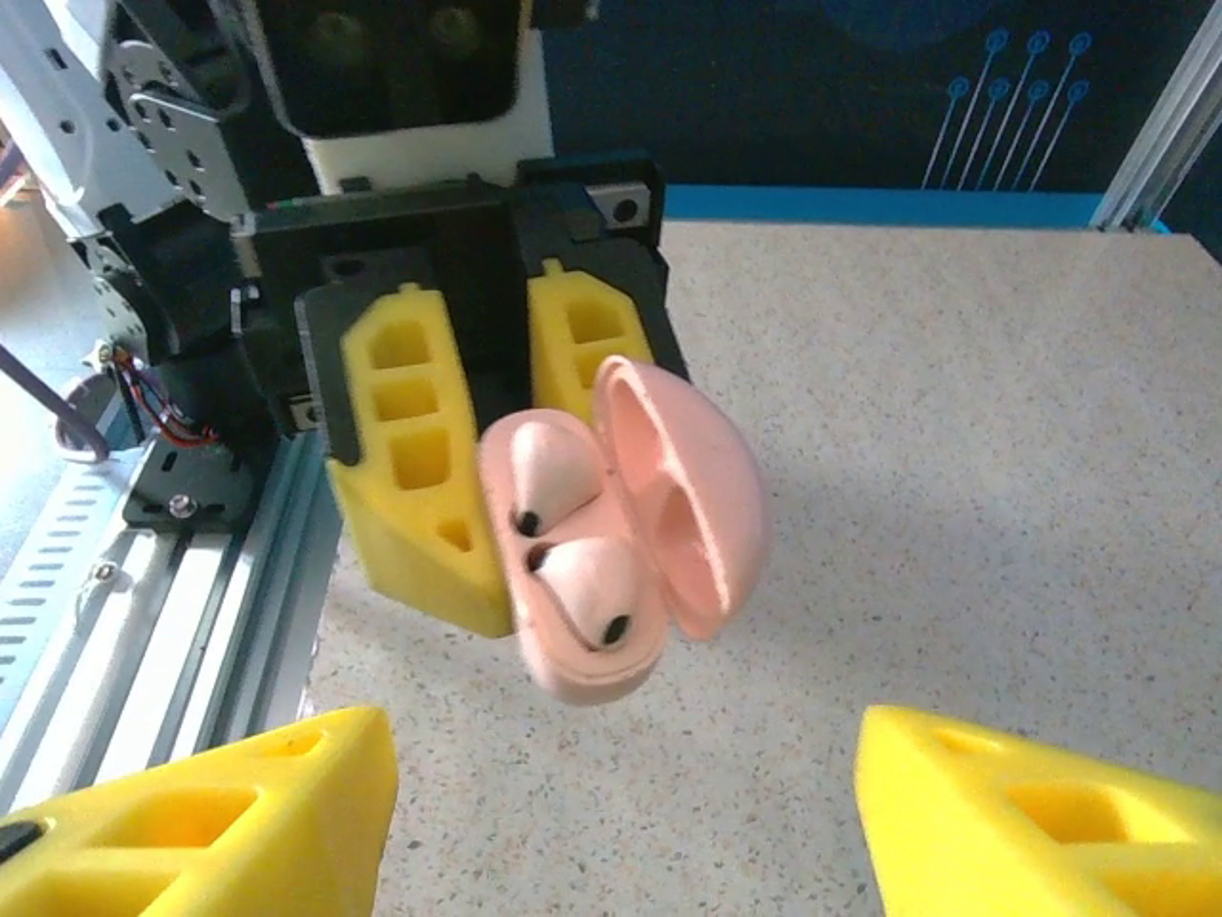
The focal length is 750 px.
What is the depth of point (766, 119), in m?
0.681
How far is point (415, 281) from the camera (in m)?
0.143
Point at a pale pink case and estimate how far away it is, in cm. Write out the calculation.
Pixel: (680, 495)
Endpoints: (508, 588), (748, 450)
Span in the image = √((748 − 508)² + (588 − 450)²) = 277 px
Actual span ≈ 4.1 cm
Depth = focal length × actual span ÷ span in the image = 750 × 4.1 ÷ 277 = 11.1 cm
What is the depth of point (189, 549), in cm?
41.3
